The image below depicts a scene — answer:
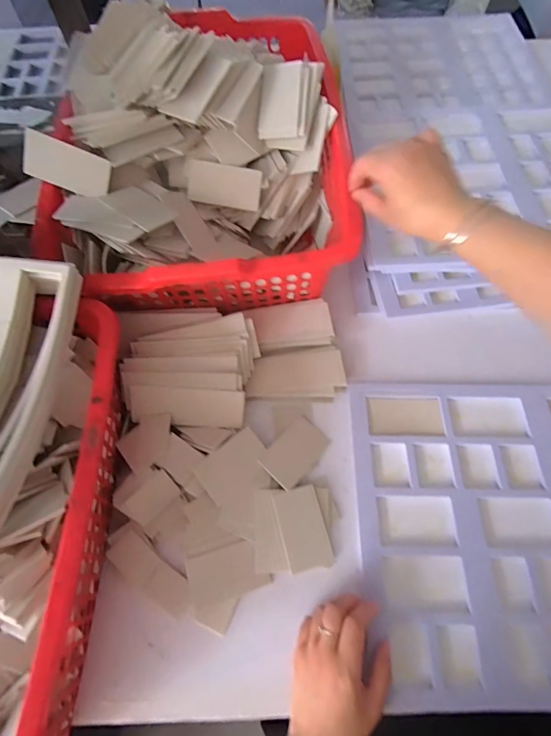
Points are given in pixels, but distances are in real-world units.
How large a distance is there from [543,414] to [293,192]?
1.536 ft

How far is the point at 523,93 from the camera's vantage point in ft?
2.560

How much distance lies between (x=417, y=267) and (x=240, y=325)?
11.45 inches

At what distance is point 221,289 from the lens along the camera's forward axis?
19.04 inches

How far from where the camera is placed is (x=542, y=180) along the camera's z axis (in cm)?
61.3

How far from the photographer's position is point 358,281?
622mm

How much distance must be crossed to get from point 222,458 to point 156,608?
17.7cm

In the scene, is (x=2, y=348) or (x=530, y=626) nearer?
(x=2, y=348)

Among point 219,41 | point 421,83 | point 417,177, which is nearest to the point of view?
point 417,177

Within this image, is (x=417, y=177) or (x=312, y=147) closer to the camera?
(x=417, y=177)

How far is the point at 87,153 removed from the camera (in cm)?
46.7

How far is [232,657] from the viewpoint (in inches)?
16.77

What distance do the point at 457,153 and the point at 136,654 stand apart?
85.0 centimetres

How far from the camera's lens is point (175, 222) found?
505mm

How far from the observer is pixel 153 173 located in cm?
55.5

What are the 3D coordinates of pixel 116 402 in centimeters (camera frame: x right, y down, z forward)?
(-19.7, 4.2, 48.2)

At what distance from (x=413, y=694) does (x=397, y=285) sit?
49.2 cm

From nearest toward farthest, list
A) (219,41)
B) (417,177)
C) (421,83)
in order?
(417,177)
(219,41)
(421,83)

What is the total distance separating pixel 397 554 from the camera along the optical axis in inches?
18.04

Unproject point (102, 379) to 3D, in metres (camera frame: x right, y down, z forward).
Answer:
(-0.171, 0.010, 0.384)

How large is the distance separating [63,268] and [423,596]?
52.0 centimetres

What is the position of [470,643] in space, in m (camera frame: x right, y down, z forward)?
(0.206, 0.290, 0.418)
